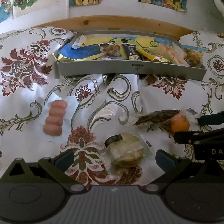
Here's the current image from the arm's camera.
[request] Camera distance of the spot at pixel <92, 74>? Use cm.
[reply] 26.6 cm
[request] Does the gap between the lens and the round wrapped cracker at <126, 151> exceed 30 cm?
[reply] nope
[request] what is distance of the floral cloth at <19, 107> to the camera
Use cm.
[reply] 20.0 cm
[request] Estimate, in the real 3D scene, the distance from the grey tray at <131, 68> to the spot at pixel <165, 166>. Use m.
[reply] 0.204 m
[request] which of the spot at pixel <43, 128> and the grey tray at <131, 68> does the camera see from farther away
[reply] the grey tray at <131, 68>
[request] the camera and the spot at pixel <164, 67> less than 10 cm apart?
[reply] nope
